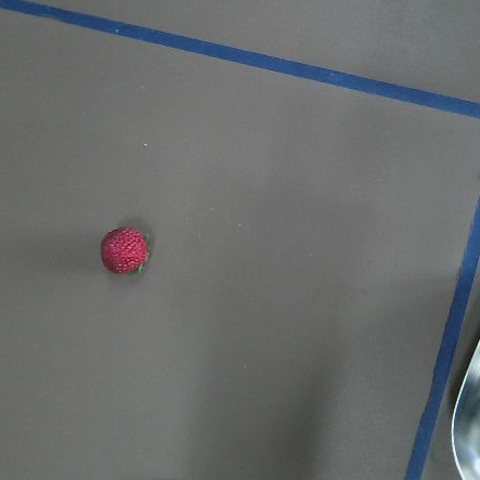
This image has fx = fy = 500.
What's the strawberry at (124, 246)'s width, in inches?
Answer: about 1.2 inches
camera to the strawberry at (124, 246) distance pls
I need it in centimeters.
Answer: about 33.6 centimeters
